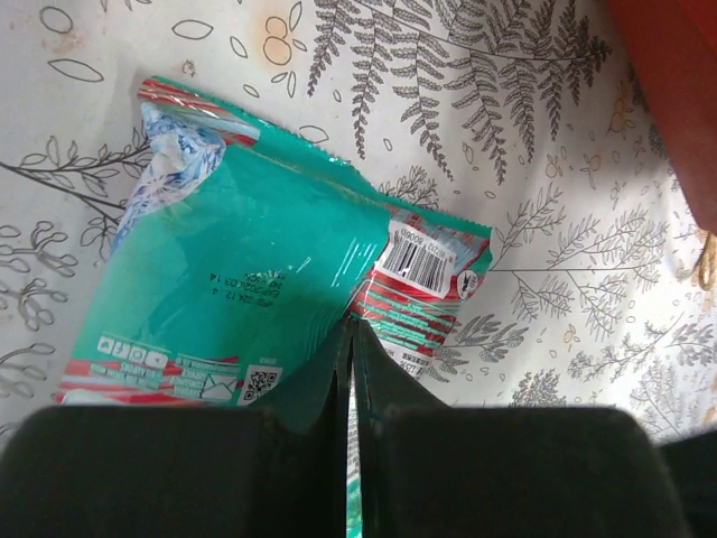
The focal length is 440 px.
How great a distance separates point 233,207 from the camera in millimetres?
116

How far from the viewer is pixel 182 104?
118 millimetres

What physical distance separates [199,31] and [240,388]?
0.102 metres

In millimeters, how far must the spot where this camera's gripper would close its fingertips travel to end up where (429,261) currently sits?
37

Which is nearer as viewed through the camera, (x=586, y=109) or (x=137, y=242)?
(x=137, y=242)

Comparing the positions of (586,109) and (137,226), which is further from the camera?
(586,109)

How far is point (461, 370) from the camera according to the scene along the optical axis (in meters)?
0.210

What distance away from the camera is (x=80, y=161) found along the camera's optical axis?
0.115 meters

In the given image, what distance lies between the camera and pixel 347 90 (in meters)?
0.146

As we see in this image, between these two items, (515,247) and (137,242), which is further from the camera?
(515,247)

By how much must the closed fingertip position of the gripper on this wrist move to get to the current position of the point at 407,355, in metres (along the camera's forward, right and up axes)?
(0.017, 0.021, -0.012)

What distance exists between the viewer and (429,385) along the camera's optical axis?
202mm

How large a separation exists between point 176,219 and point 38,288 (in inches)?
1.78

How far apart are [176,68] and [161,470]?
0.120 meters

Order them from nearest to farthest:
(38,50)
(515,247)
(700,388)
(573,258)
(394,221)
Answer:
(38,50)
(394,221)
(515,247)
(573,258)
(700,388)

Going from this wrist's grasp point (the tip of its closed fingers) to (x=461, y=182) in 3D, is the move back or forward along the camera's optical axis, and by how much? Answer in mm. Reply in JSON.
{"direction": "forward", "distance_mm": 32}

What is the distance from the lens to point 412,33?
0.153 m

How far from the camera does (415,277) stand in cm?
15.4

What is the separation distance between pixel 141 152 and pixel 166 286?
1.56 inches

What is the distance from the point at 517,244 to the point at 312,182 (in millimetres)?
119

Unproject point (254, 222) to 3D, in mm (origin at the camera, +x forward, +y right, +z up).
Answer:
(119, -29, 14)

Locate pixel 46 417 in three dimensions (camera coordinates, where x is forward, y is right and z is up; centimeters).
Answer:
(3.5, -2.5, -1.1)

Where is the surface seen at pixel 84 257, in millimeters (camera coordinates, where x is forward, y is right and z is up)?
(121, -78, 5)

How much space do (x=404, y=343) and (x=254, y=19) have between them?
117 mm

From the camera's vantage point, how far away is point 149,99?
116 millimetres

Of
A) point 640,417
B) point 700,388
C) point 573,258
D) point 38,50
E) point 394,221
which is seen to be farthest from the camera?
point 700,388

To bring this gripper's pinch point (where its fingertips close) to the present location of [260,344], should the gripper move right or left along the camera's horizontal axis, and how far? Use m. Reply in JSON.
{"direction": "left", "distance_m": 0.026}
